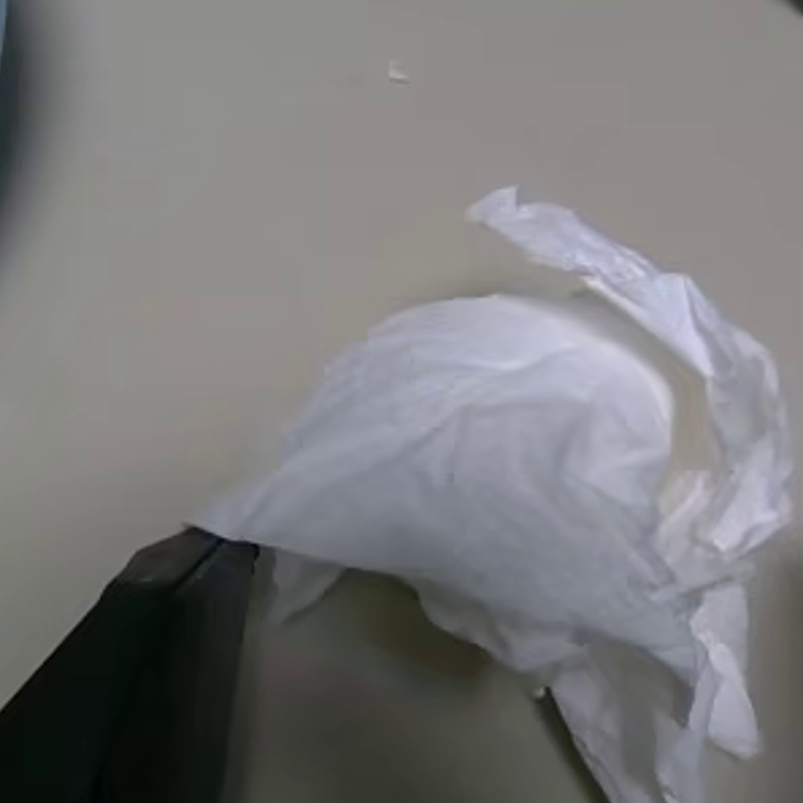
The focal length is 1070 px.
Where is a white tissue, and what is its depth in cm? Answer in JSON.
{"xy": [566, 469], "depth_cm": 9.8}
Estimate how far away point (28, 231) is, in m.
0.16
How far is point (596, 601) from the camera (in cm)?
9.7
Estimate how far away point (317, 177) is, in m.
0.17
